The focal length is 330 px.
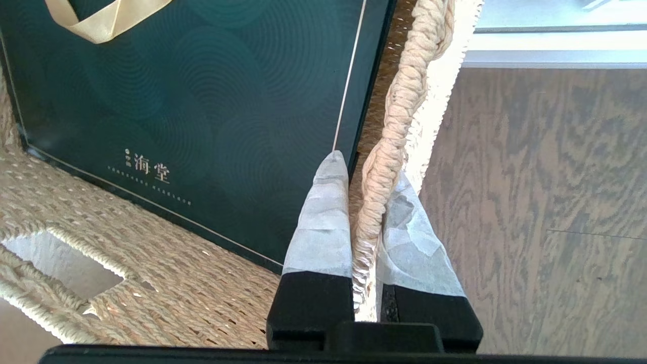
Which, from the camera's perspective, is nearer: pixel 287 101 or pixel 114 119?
pixel 287 101

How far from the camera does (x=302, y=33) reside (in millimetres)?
157

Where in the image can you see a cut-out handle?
(60, 266)

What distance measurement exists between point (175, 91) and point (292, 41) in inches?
3.37

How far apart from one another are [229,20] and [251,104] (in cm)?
4.4

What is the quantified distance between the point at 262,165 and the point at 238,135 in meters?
0.022

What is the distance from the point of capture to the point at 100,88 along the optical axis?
0.730 ft

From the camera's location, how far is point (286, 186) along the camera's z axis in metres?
0.185

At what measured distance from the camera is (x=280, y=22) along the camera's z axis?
160mm

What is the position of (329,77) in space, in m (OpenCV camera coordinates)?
(0.001, -0.051, 0.157)

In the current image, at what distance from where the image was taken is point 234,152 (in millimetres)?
193

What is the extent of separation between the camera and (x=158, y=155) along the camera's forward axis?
8.61 inches

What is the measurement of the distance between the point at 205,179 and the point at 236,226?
0.036 m

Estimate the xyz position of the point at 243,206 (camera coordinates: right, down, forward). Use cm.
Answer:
(-5.2, 1.5, 20.2)

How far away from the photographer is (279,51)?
165 millimetres

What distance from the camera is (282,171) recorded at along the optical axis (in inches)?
7.25

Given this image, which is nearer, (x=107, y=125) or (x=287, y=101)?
(x=287, y=101)
